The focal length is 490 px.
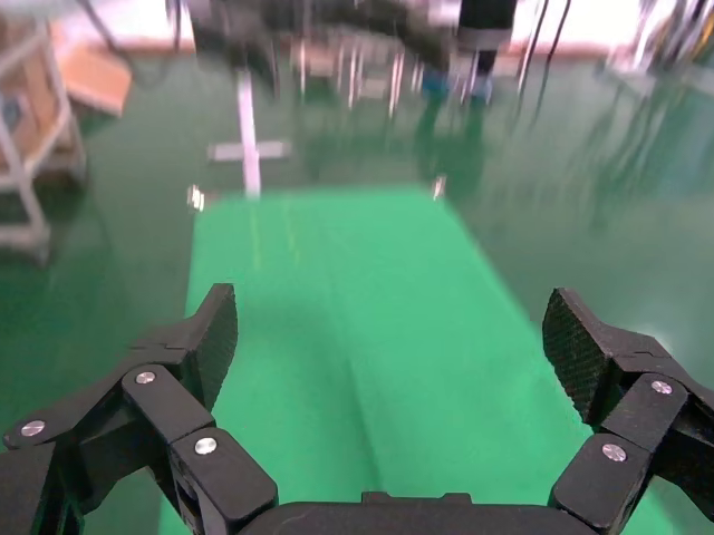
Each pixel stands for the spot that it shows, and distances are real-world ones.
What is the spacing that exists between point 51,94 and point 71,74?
730 millimetres

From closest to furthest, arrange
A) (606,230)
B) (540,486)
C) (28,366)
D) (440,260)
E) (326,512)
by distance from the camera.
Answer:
(326,512) < (540,486) < (440,260) < (28,366) < (606,230)

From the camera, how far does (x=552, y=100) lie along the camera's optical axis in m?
3.23

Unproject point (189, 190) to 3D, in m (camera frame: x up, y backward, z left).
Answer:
(0.338, -2.136, 0.732)

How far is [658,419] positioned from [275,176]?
2476 millimetres

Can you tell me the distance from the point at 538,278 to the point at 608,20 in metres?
3.14

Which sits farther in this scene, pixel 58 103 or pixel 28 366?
pixel 58 103

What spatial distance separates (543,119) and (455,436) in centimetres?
277.5

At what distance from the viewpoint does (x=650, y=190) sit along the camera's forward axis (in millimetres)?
2300

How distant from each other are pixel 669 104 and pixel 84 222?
135.97 inches

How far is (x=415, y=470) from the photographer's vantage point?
624mm

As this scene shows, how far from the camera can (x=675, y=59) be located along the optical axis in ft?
12.64

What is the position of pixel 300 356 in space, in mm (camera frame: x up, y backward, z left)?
(-143, -784, 90)

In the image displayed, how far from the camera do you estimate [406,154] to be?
8.752ft

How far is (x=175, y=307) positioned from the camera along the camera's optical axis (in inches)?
61.38

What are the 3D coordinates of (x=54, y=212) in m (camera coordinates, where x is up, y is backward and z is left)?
(0.227, -2.013, 1.249)

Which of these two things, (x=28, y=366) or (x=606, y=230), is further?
(x=606, y=230)

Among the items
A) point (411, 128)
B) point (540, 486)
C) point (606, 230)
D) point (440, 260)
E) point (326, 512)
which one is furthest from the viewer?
point (411, 128)

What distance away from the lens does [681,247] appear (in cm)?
194.6

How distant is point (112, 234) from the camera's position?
188.0 centimetres

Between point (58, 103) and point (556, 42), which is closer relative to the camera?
point (58, 103)

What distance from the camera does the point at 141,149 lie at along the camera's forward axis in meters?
2.47

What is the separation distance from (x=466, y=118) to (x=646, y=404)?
124.38 inches
